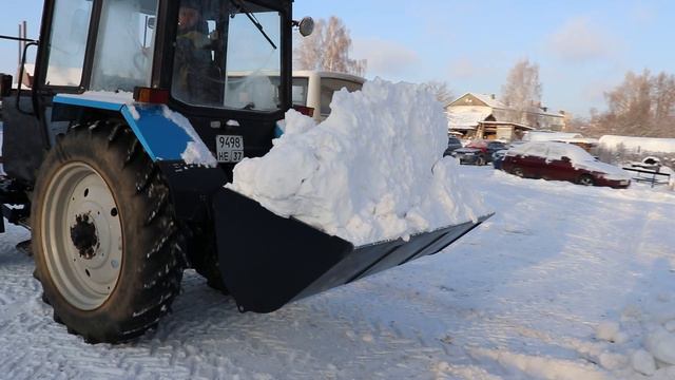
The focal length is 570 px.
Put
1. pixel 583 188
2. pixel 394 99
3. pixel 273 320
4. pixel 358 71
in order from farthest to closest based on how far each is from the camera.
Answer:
1. pixel 358 71
2. pixel 583 188
3. pixel 273 320
4. pixel 394 99

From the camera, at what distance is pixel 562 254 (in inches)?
276

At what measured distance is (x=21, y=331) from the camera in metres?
3.52

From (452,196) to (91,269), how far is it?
230 centimetres

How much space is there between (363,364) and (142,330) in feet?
4.27

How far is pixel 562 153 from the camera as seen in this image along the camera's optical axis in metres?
18.2

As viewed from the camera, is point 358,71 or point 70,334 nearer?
point 70,334

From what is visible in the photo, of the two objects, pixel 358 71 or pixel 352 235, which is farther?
pixel 358 71

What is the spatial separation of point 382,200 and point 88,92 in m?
2.13

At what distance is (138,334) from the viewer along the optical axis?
324 cm

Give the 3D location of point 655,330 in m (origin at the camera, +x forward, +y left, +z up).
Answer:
(3.74, -2.10, -0.93)

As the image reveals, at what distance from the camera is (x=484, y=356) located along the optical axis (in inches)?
144

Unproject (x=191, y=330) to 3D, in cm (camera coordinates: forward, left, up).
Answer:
(371, 96, -92)

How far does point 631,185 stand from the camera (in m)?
18.8

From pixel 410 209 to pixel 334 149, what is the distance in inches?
22.9

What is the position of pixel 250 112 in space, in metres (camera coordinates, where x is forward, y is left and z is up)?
(3.97, 0.61, 0.54)

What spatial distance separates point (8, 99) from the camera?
4.68 metres

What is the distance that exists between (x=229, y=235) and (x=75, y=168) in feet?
4.13

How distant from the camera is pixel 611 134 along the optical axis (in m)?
62.0

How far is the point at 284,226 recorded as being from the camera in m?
2.69

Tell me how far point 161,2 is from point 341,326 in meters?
2.42

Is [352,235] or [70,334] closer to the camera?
[352,235]

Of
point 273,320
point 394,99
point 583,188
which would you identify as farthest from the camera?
point 583,188
